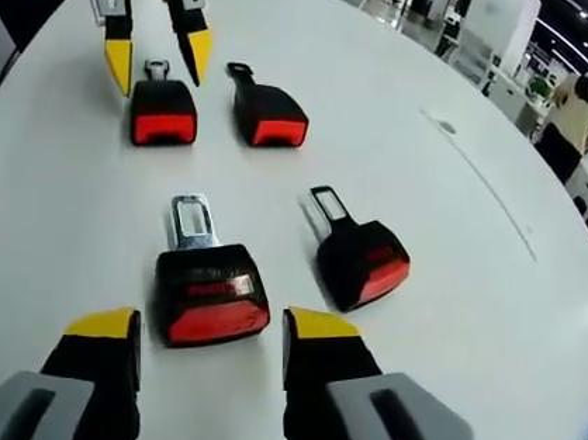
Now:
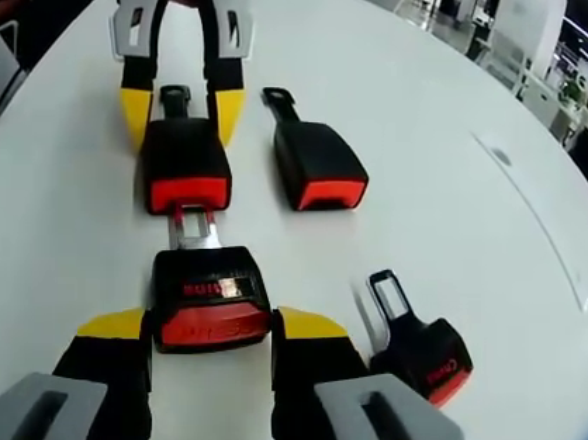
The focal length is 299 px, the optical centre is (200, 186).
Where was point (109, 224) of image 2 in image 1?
[104, 154]
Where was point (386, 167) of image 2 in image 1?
[334, 127]
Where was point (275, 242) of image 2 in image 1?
[234, 167]
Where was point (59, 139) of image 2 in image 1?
[57, 99]
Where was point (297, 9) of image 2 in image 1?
[263, 1]
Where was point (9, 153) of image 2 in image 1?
[13, 111]
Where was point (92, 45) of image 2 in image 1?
[76, 32]
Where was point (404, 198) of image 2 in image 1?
[345, 146]
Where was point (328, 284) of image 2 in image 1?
[278, 197]
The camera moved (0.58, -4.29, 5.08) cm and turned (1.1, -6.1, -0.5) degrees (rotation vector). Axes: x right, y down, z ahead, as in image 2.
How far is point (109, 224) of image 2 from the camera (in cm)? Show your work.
Match in image 1: (104, 154)
Lens distortion: small
Corrected for the turn = (104, 154) rotated by (-1.1, 6.1, 0.5) degrees = (138, 160)
Parallax in y = 160 - 224 = -64 px
Pixels from centre = 160 - 186 = -26 px
Depth = (focal length × move down - pixels from centre × move ahead) / parallax = (299 × (-4.29) - (-26) × 5.08) / (-64) = (-1282.71 - (-132.08)) / (-64) = -1150.63 / (-64) = 18.0 cm
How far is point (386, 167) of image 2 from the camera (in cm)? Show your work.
Match in image 1: (334, 127)
Lens distortion: too large to triangulate
Depth ≈ 22.5 cm
